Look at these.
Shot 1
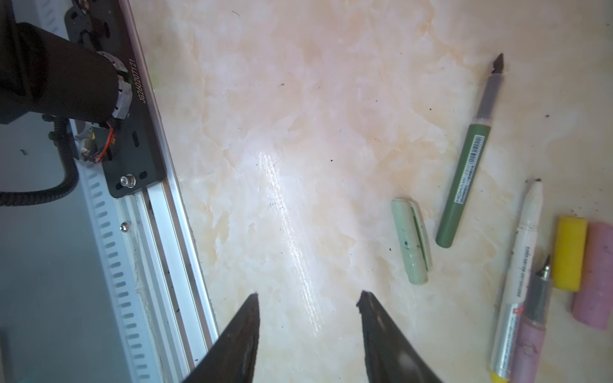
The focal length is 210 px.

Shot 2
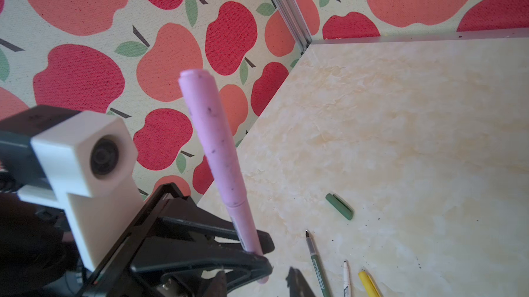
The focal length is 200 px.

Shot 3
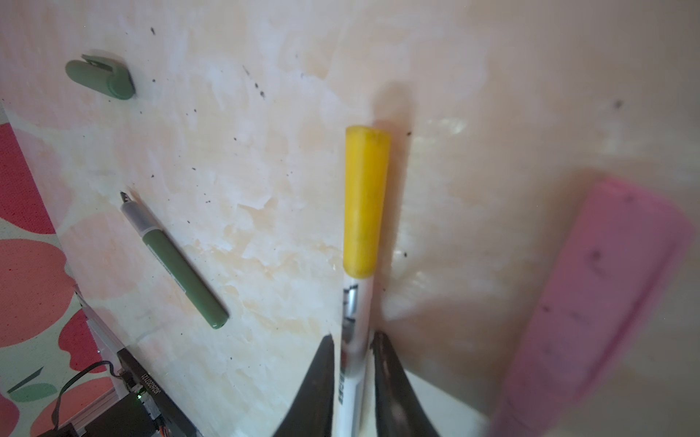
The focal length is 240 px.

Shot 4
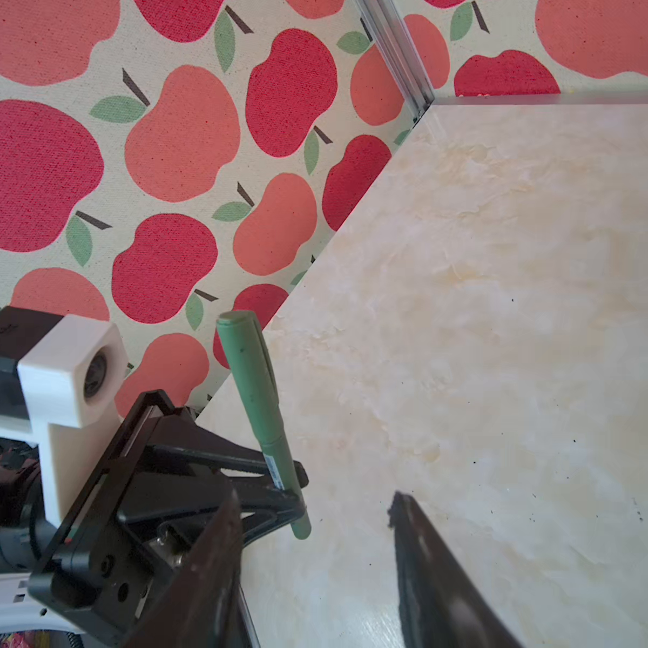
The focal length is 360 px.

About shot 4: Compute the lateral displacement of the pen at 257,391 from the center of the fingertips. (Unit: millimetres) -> left: 20 mm
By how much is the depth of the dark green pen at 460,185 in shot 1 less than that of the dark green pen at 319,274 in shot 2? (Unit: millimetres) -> 183 mm
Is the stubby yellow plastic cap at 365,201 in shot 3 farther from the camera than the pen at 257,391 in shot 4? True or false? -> false
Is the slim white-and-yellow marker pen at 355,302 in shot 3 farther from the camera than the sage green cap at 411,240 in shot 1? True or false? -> false
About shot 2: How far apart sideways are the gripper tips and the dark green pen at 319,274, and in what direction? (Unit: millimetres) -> right: 106 mm
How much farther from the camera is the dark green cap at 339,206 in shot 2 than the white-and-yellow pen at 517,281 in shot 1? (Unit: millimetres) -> 216 mm
